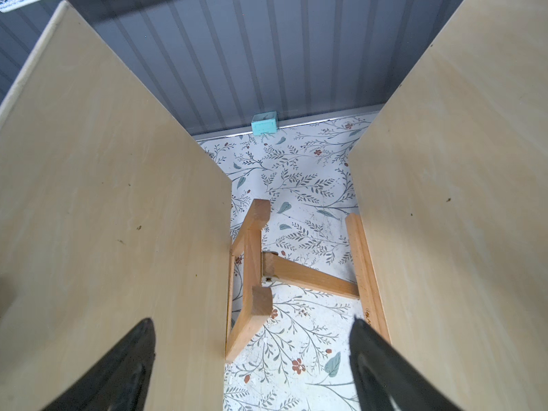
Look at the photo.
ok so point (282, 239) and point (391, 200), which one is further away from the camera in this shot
Point (282, 239)
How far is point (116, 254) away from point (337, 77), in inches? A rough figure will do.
20 in
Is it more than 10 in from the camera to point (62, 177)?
No
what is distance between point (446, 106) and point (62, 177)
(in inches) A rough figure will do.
14 in
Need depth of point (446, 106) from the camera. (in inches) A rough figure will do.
10 in
